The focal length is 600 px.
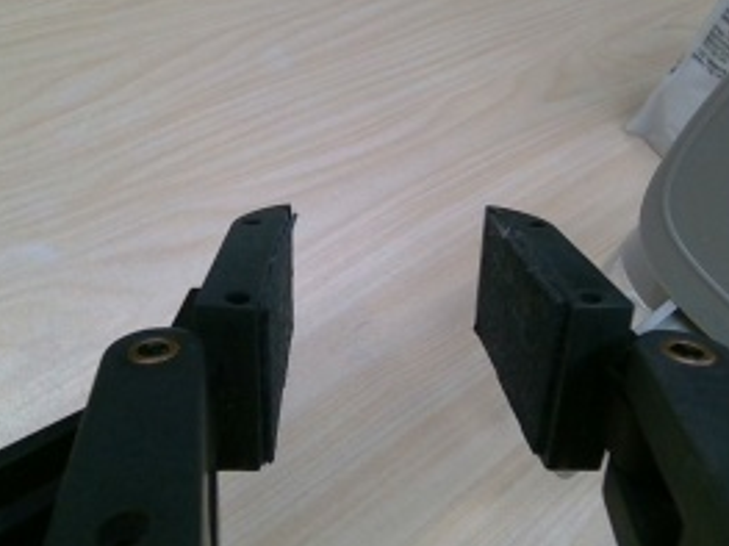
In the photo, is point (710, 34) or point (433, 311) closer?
point (433, 311)

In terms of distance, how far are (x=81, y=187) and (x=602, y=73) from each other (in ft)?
1.053

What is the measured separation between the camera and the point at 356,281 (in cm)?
25.9

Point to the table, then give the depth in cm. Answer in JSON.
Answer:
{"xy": [40, 92], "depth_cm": 28.2}

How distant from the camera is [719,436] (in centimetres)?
6.1

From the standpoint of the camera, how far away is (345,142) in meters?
0.305

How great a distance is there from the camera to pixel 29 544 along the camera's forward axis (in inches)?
2.49

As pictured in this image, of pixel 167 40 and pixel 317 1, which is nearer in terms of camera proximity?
pixel 167 40

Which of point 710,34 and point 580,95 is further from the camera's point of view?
point 580,95

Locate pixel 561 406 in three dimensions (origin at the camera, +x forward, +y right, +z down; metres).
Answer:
(0.084, 0.027, 0.018)

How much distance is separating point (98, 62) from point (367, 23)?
16.0 cm

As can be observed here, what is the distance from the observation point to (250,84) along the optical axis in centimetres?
31.6

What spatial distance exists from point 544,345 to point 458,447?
15.3 centimetres

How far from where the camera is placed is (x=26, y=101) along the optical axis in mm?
278

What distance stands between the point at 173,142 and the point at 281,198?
59 millimetres

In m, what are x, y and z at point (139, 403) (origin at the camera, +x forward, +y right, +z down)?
(0.065, -0.025, 0.014)

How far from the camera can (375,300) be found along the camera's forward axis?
0.255 meters

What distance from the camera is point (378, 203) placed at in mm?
286
